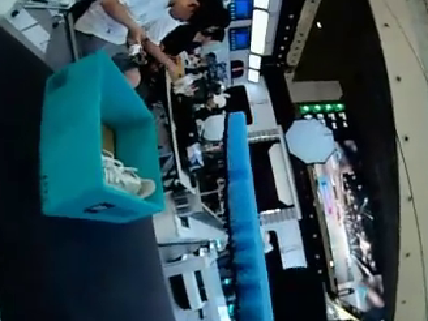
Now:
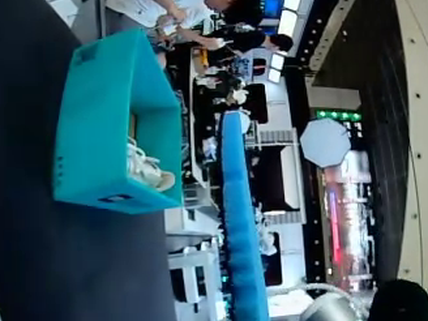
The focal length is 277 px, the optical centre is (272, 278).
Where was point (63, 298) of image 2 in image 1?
[59, 304]
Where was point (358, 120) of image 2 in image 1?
[342, 110]
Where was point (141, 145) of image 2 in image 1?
[120, 157]
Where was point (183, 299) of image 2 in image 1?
[186, 306]
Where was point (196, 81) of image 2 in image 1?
[173, 90]
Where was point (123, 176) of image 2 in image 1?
[102, 186]
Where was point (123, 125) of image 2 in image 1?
[96, 140]
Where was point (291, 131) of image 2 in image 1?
[277, 128]
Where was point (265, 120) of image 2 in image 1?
[250, 121]
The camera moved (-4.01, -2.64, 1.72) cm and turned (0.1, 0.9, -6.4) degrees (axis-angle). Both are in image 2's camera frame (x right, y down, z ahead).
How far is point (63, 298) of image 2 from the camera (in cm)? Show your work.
Same point in image 1: (59, 304)
Lens distortion: too large to triangulate
Depth by eye ≈ 34.0 cm
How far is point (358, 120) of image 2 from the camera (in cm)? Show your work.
Same point in image 1: (342, 110)
Lens distortion: too large to triangulate
Depth by eye ≈ 644.3 cm
